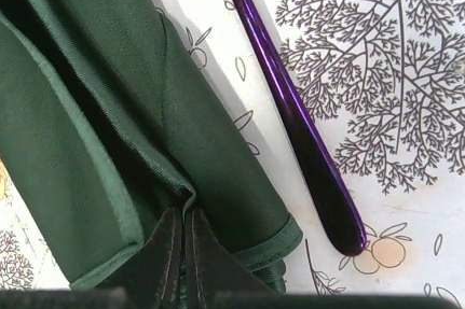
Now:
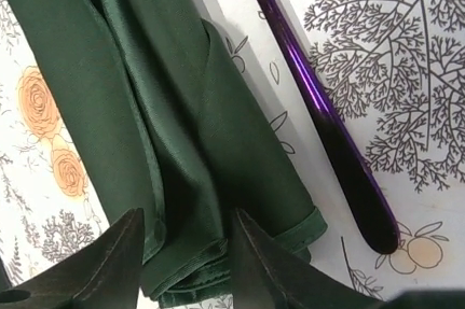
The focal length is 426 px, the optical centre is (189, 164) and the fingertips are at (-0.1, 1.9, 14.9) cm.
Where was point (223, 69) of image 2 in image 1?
[184, 67]
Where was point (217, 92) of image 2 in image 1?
[180, 92]
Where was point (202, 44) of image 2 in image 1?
[159, 38]
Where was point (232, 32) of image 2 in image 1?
[193, 22]
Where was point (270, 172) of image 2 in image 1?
[244, 181]
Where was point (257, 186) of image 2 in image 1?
[235, 198]
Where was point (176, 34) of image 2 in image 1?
[127, 28]
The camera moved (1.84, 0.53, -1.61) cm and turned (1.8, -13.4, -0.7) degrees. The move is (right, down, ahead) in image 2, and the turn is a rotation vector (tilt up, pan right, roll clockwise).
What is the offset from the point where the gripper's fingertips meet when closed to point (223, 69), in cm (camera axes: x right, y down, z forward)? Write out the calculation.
In image 1: (184, 67)
Lens distortion: small
Without the rotation = (184, 67) rotated by (-1.8, 13.4, 0.7) degrees = (286, 79)
Shift in x = 286 - 223 = 63 px
Pixels from centre = 286 - 189 = 97 px
Depth = (focal length · move right - pixels from centre · move ahead) / shift = (426 · 1.84 - 97 · (-1.61)) / 63 = (783.84 - (-156.17)) / 63 = 940.01 / 63 = 14.9 cm
Right of the camera = (x - centre x) · depth / focal length = (223 - 189) · 14.9 / 426 = 1.2 cm
Down from the camera = (y - centre y) · depth / focal length = (69 - 164) · 14.9 / 426 = -3.3 cm
From the fingertips = (right, down, depth) - fingertips = (1.2, -3.3, 14.9) - (-0.1, 1.9, 14.9) = (1.3, -5.2, 0.0) cm
Would closing now pinch that exact spot? no
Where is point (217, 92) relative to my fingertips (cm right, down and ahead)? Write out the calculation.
In image 1: (180, 92)
Lens distortion: small
Without the rotation = (180, 92) rotated by (-1.8, 13.4, 0.7) degrees = (282, 105)
Shift in x = 282 - 217 = 65 px
Pixels from centre = 282 - 189 = 93 px
Depth = (focal length · move right - pixels from centre · move ahead) / shift = (426 · 1.84 - 93 · (-1.61)) / 65 = (783.84 - (-149.73)) / 65 = 933.57 / 65 = 14.4 cm
Right of the camera = (x - centre x) · depth / focal length = (217 - 189) · 14.4 / 426 = 0.9 cm
Down from the camera = (y - centre y) · depth / focal length = (92 - 164) · 14.4 / 426 = -2.4 cm
From the fingertips = (right, down, depth) - fingertips = (0.9, -2.4, 14.4) - (-0.1, 1.9, 14.9) = (1.0, -4.3, -0.5) cm
Would closing now pinch that exact spot? no
